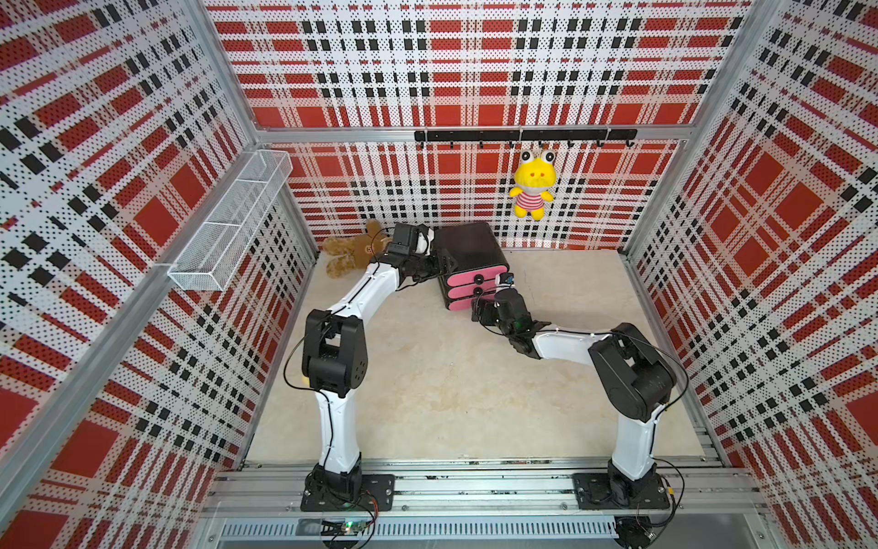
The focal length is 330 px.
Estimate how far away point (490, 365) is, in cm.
95.5
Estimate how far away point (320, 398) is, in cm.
57.9
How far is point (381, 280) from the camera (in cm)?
65.5
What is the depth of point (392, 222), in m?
1.209
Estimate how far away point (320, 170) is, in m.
1.023
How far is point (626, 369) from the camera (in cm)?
51.6
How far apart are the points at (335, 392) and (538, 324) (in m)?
0.443
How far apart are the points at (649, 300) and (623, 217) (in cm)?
30.3
